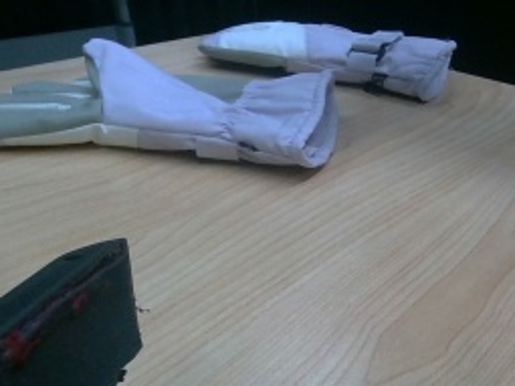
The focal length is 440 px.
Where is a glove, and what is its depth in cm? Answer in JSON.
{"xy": [263, 122], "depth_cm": 25.7}
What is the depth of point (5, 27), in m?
0.906
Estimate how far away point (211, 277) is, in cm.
19.3
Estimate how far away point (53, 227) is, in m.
0.221
